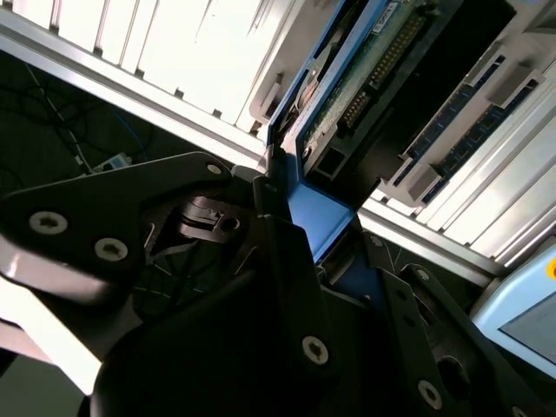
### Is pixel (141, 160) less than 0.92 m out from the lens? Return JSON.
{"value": false}

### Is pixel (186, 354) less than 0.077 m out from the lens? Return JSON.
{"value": true}

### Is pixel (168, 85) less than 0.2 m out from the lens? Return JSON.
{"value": false}

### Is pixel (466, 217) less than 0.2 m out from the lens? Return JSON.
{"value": false}

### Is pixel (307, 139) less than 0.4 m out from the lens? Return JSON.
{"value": true}

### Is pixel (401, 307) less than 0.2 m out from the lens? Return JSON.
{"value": true}

